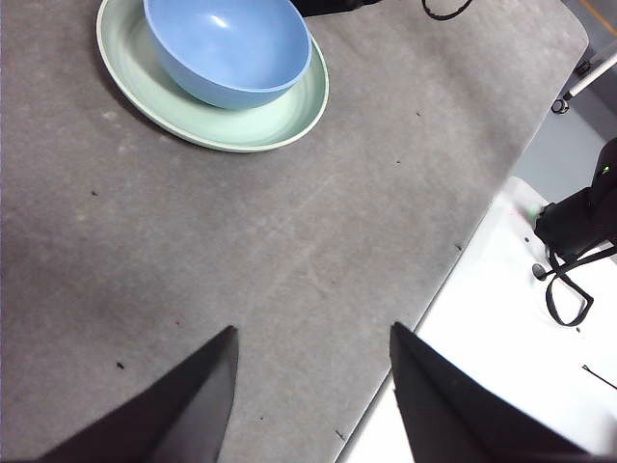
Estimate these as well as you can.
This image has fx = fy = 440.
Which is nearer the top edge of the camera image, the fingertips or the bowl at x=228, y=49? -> The bowl at x=228, y=49
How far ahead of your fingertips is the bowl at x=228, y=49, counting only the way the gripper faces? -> 34.5 cm
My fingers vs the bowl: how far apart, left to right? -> 8.3 cm left
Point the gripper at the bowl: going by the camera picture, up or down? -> Up
